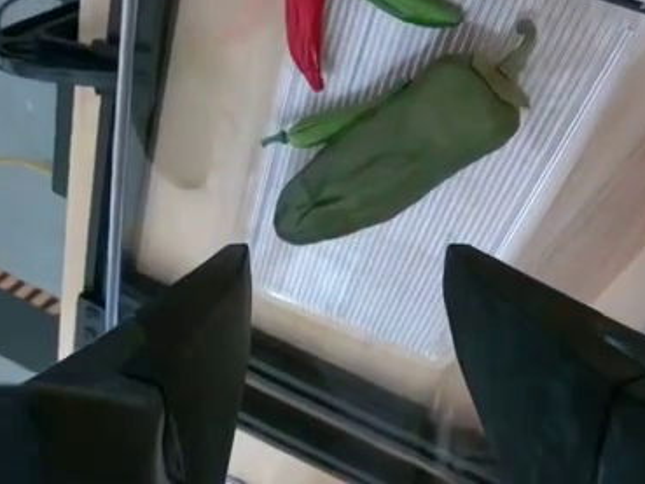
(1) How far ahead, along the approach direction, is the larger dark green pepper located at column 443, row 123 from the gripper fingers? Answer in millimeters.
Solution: 98
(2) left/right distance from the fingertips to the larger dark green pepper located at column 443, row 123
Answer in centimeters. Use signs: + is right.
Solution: 4.1
